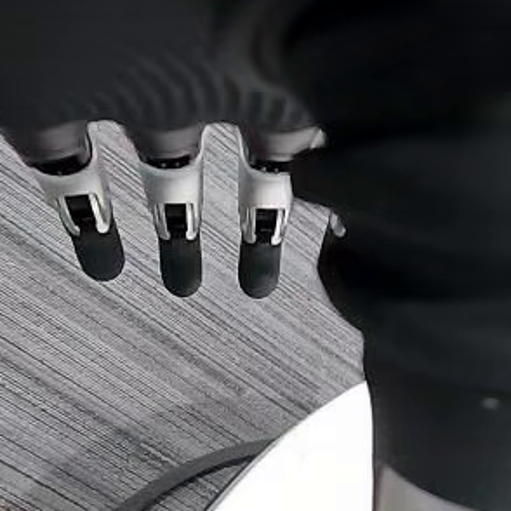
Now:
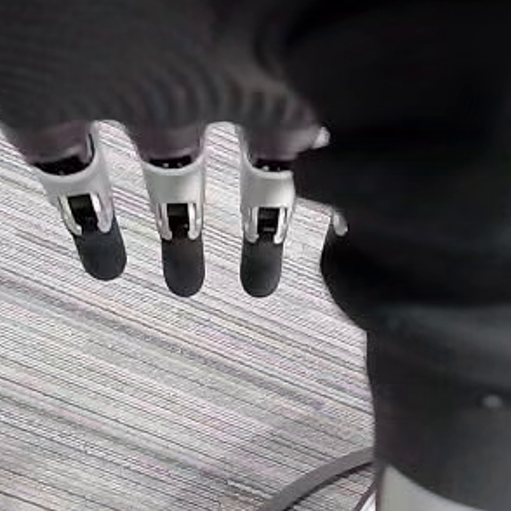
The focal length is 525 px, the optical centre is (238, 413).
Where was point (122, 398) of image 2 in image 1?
[52, 342]
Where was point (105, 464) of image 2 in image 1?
[21, 402]
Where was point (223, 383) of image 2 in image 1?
[155, 350]
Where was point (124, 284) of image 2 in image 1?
hidden
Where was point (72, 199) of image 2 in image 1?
on the gripper
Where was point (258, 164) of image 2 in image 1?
on the gripper
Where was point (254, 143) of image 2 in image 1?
on the gripper
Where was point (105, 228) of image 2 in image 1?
on the gripper
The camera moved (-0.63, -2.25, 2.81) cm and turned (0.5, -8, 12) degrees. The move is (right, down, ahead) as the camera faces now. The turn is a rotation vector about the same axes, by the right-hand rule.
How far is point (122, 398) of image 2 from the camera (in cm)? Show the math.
Same point in image 1: (52, 342)
Lens distortion: small
With the camera's turn undone = (52, 342) rotated by (-0.5, 8, -12) degrees = (121, 380)
Parallax in y = 380 - 398 = -18 px
Pixels from centre = 380 - 413 = -33 px
Depth = (focal length × move down - pixels from centre × move ahead) / parallax = (525 × (-2.25) - (-33) × 2.81) / (-18) = (-1181.25 - (-92.73)) / (-18) = -1088.52 / (-18) = 60.5 cm
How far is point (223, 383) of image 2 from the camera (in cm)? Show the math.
Same point in image 1: (155, 350)
Lens distortion: small
With the camera's turn undone = (155, 350) rotated by (-0.5, 8, -12) degrees = (218, 366)
Parallax in y = 366 - 383 = -17 px
Pixels from centre = 366 - 413 = -47 px
Depth = (focal length × move down - pixels from centre × move ahead) / parallax = (525 × (-2.25) - (-47) × 2.81) / (-17) = (-1181.25 - (-132.07)) / (-17) = -1049.18 / (-17) = 61.7 cm
